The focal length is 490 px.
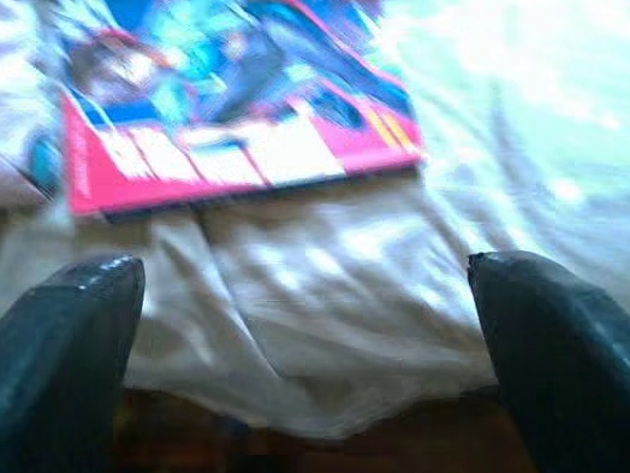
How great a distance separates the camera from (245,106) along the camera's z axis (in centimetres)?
29.4

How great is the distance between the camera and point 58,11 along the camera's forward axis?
0.304m

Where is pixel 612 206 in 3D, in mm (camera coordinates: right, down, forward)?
(185, -19, 300)

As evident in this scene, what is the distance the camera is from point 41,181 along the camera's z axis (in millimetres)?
286

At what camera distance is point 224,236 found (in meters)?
0.287

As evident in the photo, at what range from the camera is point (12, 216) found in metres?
0.293

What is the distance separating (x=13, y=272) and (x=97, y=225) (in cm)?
6.5

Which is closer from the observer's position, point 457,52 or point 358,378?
point 358,378

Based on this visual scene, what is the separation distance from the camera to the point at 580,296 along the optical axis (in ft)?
0.229

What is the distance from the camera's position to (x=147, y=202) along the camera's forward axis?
0.910 ft

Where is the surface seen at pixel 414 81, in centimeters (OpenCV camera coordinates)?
(6.6, -10.4, 32.2)

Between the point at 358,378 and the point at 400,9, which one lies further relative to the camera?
the point at 400,9

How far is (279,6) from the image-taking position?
31.4cm

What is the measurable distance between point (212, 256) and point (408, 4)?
0.221 metres

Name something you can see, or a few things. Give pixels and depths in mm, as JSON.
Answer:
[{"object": "book", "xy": [221, 112], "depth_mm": 292}]

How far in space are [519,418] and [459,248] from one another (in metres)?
0.202

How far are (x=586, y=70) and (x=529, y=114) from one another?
54mm
